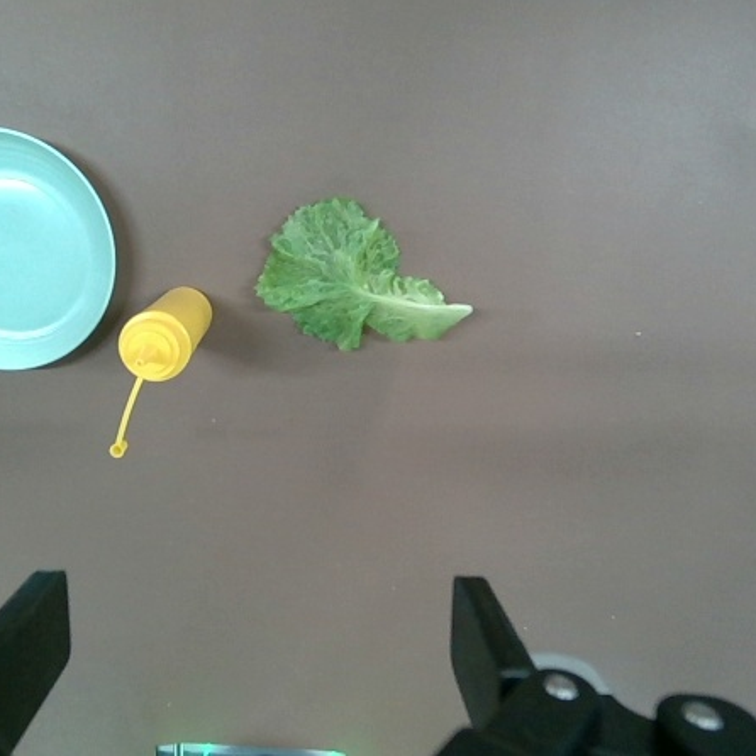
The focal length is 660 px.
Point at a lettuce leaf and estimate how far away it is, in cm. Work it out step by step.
Pixel: (348, 275)
Edges: (284, 226), (406, 341)
Span in the image = sqrt((406 - 284)^2 + (341 - 226)^2) = 168 px
Actual span: about 14.0 cm
Depth = focal length * actual span / span in the image = 660 * 14.0 / 168 = 55.0 cm
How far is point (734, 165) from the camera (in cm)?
53.4
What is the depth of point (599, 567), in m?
0.622
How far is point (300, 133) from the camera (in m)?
0.534
